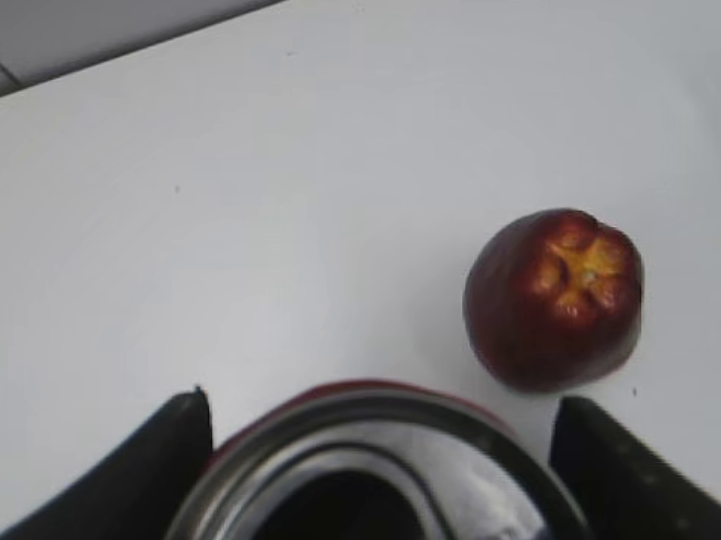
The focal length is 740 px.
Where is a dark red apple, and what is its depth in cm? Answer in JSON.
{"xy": [553, 289], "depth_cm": 26.1}
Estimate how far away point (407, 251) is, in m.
0.346
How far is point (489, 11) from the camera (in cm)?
37.1
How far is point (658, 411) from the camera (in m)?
0.331
